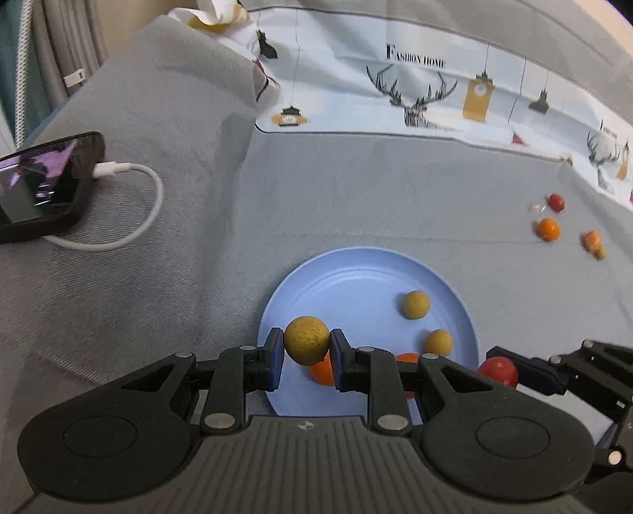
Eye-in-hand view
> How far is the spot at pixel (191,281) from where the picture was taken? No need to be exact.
212 mm
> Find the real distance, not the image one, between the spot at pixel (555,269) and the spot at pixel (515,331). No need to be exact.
154 mm
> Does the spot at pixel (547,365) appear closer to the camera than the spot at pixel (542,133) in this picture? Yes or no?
yes
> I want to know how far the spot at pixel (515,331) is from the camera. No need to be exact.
270 mm
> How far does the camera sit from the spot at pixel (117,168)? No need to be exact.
135 mm
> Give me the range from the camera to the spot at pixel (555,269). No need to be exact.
321 mm
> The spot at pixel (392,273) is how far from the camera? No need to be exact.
282 mm
